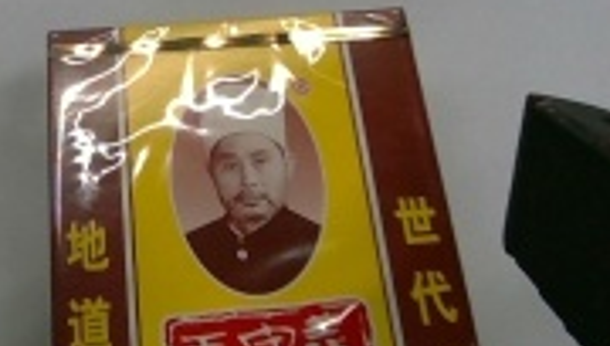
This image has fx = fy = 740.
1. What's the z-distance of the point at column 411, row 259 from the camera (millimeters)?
Depth: 110 millimeters.
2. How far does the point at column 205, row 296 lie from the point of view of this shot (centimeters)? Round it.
Depth: 10 centimeters.
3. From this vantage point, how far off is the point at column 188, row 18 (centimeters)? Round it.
14 centimeters, roughly.
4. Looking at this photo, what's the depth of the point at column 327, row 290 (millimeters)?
Close to 106 millimeters.
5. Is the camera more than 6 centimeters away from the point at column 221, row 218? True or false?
True.
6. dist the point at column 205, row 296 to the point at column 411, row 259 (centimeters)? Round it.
Estimated: 3 centimeters.
